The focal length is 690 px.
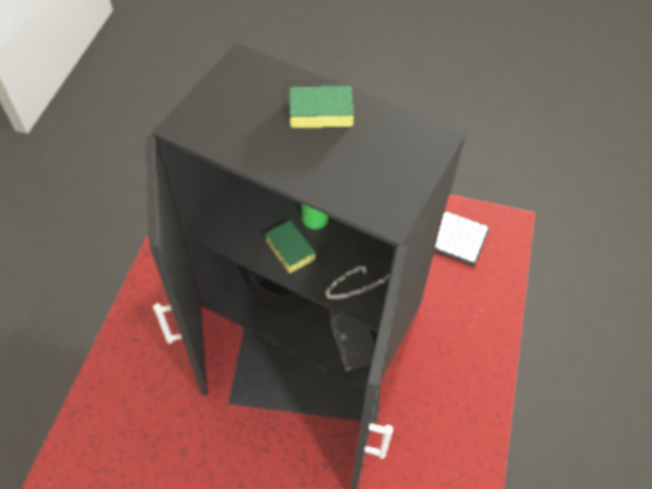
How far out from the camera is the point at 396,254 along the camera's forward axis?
3.429 ft

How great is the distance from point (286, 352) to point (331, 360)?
0.354ft

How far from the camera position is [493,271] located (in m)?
1.749

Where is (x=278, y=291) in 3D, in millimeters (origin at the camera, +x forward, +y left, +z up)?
(1693, 116, -114)

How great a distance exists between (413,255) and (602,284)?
5.492 feet

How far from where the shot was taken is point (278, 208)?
4.794 feet

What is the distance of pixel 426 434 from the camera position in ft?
4.989

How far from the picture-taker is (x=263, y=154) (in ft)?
3.771

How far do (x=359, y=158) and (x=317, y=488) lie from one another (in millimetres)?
720

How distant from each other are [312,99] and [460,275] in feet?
2.436

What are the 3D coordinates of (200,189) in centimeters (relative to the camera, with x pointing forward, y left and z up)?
(140.6, 25.5, 11.2)

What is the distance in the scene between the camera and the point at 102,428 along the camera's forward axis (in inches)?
59.70

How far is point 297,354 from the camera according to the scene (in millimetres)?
1608

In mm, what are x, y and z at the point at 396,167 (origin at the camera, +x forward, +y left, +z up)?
(1138, -115, 127)

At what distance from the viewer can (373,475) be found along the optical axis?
1472 millimetres

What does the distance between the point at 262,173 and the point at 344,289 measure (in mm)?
337

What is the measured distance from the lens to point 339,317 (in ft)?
5.168

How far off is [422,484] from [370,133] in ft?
2.477
